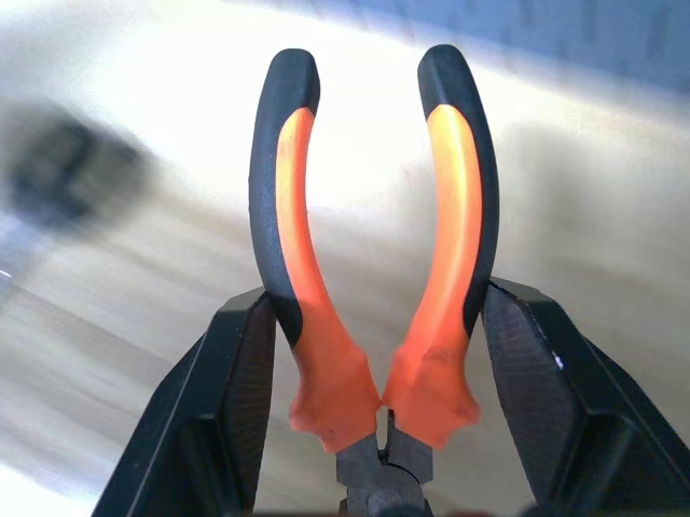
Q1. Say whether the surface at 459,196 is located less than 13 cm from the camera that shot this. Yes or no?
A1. Yes.

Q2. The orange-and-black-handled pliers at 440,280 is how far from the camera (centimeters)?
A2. Its depth is about 8.9 cm.

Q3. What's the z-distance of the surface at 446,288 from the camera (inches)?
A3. Roughly 3.4 in from the viewpoint.

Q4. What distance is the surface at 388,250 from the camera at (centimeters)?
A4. Close to 17.1 cm.

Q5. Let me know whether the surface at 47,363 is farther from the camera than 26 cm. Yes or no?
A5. No.

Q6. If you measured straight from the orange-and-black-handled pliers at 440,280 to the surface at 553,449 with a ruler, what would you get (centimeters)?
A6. Roughly 3.6 cm in a straight line.

